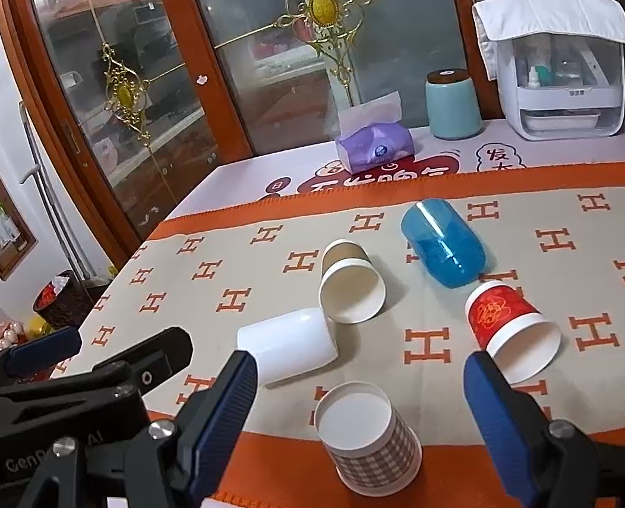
The range from the camera to pixel 541,110 is 0.535 m.
Seen from the camera, pixel 95,393 lies at a depth of 0.098 m.
By my estimate, pixel 390,101 is 0.626 m from the camera.
Of pixel 289,58 and pixel 566,152, the camera is closer to pixel 566,152.
Straight-line distance, pixel 566,152 to pixel 95,393: 0.713 m.
The distance of pixel 332,476 from pixel 390,101 is about 0.608 m.
